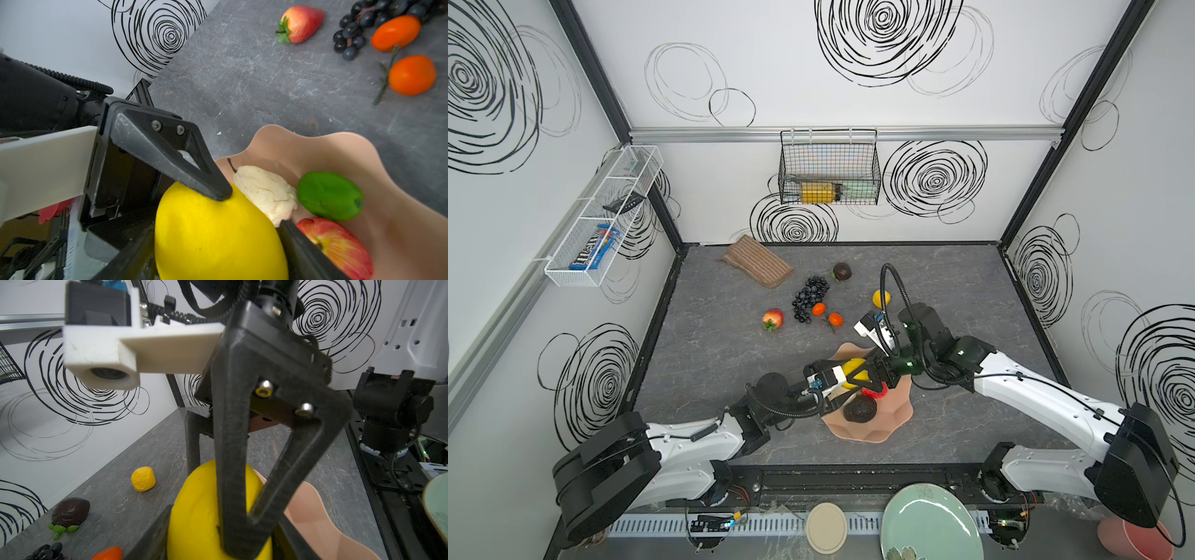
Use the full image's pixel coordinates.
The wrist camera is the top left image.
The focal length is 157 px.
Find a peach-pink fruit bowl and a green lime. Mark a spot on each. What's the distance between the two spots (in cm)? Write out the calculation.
Peach-pink fruit bowl: pixel (315, 145), depth ≈ 19.8 cm
Green lime: pixel (329, 195), depth ≈ 15.9 cm
Offset in the image plane ≈ 4.7 cm
Depth offset = 19.8 - 15.9 = 3.9 cm
Straight-line distance = sqrt(offset in the image plane^2 + depth offset^2) = sqrt(4.7^2 + 3.9^2) = 6.1 cm
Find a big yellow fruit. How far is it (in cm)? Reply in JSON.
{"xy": [218, 237], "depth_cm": 6.9}
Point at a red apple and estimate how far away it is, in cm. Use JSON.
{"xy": [336, 244], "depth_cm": 14.2}
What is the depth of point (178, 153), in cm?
9.6
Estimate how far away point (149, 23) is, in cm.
51.9
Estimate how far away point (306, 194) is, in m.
0.18
